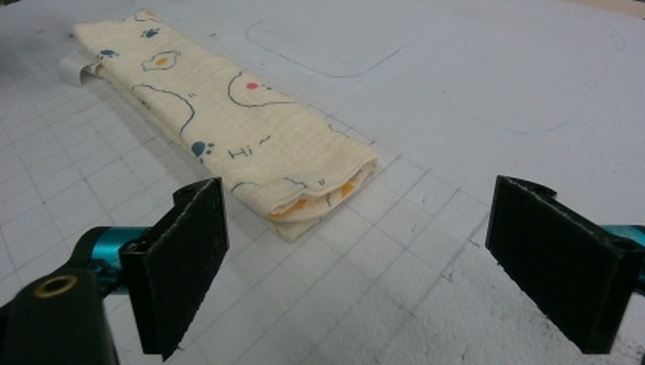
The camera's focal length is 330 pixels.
Compared to the surface at (262, 300), how much farther from the lens is the surface at (571, 105)?
A. 4.8 in B. 8.8 in C. 2.6 in D. 1.4 in
-> C.
Which is nearer to the camera, would you say: the surface at (283, 327) or the surface at (594, 175)?
A. the surface at (594, 175) B. the surface at (283, 327)
-> B.
When you look at this photo, can you tell me which of the two, the surface at (314, 55) or the cloth at (228, 114), is positioned farther away from the camera that took it?
A. the cloth at (228, 114) B. the surface at (314, 55)
-> B.
